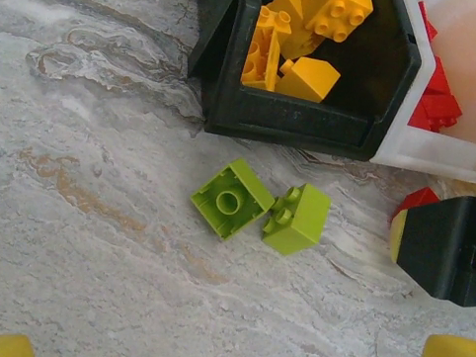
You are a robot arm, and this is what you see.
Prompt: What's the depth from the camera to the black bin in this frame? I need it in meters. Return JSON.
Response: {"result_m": 0.248}

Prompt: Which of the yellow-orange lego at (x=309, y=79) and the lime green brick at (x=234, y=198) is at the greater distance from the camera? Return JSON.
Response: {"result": "yellow-orange lego"}

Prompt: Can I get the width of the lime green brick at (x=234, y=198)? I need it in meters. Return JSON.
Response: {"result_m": 0.036}

